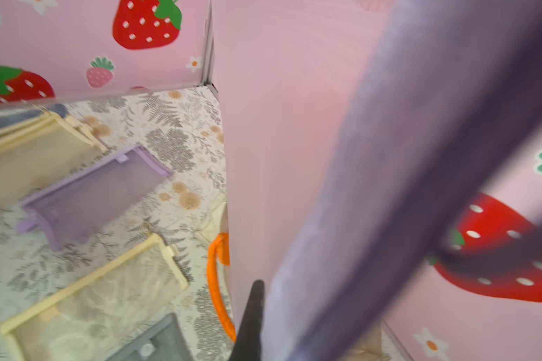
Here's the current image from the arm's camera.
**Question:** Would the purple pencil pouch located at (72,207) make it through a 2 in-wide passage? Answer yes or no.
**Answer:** no

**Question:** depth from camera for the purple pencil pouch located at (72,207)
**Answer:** 44.6 cm

